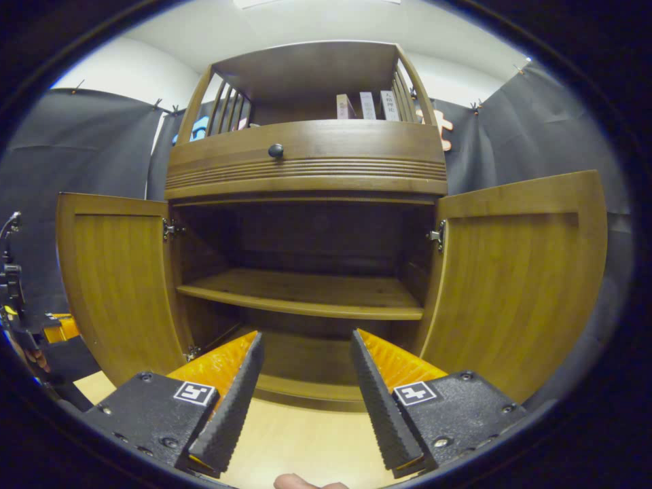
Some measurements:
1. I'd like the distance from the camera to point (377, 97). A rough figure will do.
592 mm
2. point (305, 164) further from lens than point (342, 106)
nope
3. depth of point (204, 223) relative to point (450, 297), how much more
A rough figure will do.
250 mm
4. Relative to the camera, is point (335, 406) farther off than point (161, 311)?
yep
